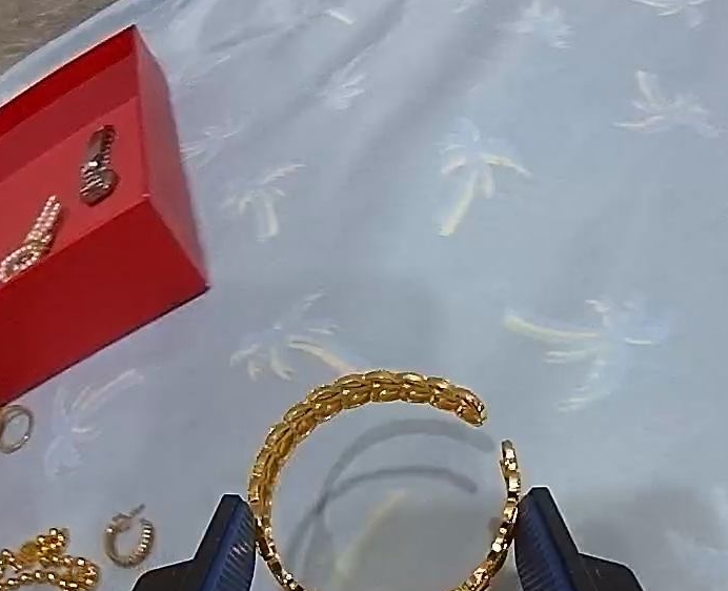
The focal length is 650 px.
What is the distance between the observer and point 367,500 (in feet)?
0.56

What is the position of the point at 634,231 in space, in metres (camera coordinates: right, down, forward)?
(0.089, -0.022, 0.203)

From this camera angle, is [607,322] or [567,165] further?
[567,165]

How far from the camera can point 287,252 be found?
0.25 m

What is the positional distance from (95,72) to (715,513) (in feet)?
1.40

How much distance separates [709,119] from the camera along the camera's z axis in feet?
0.75

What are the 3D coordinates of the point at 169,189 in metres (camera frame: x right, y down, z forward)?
(-0.079, -0.044, 0.257)

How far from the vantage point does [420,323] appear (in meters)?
0.21

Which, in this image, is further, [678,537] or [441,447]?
[441,447]

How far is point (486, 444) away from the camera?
16.9cm

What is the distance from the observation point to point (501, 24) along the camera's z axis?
30.0 cm

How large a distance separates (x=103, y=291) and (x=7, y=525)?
96 millimetres

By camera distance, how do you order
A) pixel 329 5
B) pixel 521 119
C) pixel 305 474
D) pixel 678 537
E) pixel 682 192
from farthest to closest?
pixel 329 5 > pixel 521 119 > pixel 682 192 > pixel 305 474 > pixel 678 537

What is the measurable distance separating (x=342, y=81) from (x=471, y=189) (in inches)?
4.91

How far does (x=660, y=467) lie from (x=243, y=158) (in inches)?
9.45

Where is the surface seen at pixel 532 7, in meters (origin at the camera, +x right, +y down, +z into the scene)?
(0.082, -0.145, 0.296)

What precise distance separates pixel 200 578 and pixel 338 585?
2.92 inches

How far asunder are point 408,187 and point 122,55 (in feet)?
0.86

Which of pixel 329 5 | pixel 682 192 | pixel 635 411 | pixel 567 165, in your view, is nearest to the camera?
pixel 635 411

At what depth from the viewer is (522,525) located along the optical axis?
0.368ft

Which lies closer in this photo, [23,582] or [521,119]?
[23,582]

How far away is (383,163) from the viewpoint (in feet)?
0.88

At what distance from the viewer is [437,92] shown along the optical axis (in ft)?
0.94
